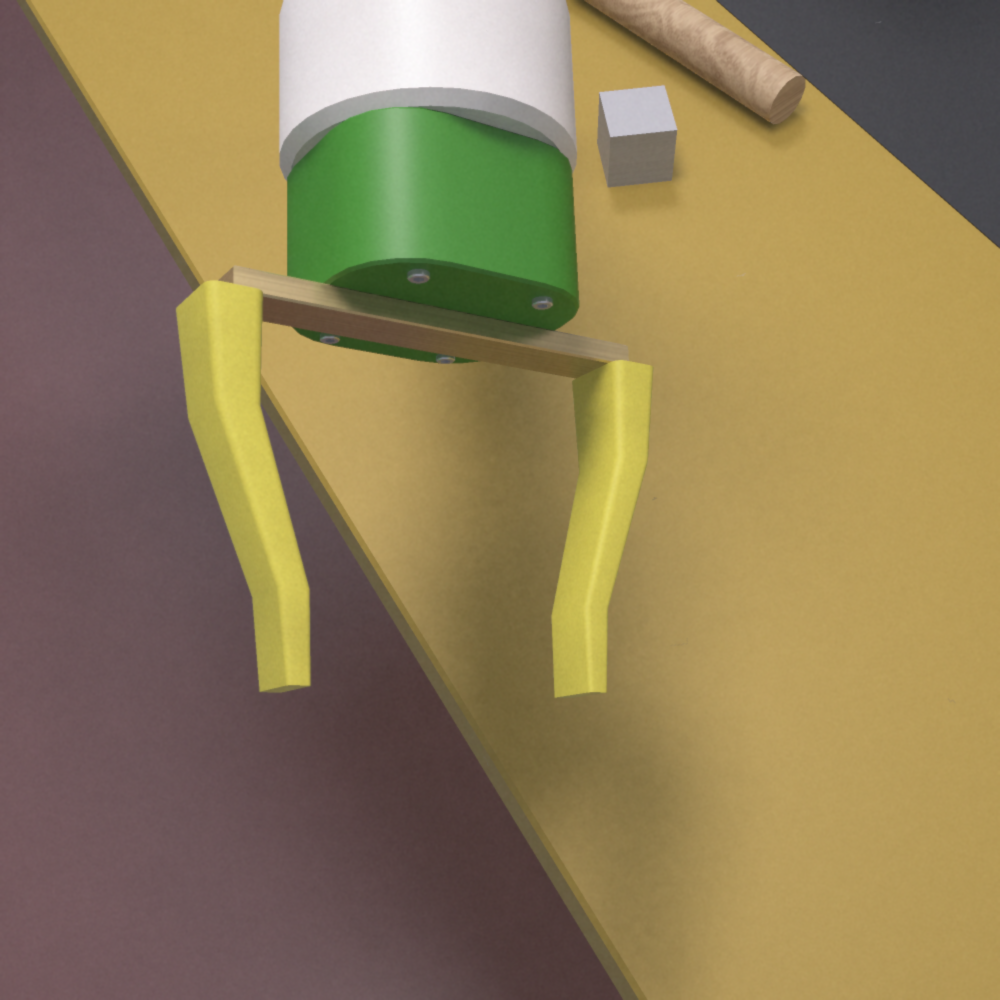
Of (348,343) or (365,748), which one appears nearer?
(348,343)

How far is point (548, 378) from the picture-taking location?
55.2 centimetres

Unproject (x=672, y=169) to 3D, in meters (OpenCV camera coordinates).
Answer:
(0.079, -0.151, 0.608)

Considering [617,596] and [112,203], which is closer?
[617,596]

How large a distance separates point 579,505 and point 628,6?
1.297 ft

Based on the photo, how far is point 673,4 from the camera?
64.4 cm

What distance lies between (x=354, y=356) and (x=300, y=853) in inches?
33.47

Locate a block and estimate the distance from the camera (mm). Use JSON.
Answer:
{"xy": [636, 136], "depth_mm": 589}

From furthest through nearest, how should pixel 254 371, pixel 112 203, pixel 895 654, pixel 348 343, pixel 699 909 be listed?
pixel 112 203 > pixel 895 654 > pixel 699 909 > pixel 348 343 > pixel 254 371

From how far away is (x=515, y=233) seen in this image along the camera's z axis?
1.010ft

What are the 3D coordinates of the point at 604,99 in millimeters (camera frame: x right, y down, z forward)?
(47, -181, 601)

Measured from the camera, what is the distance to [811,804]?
448 millimetres

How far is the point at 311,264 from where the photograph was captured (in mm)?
311

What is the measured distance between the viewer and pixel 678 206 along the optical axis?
23.79 inches

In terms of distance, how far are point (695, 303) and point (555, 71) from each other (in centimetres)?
26.2

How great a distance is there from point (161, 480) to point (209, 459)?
1.297 metres

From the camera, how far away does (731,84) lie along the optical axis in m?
0.627

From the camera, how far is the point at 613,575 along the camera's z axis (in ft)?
1.084
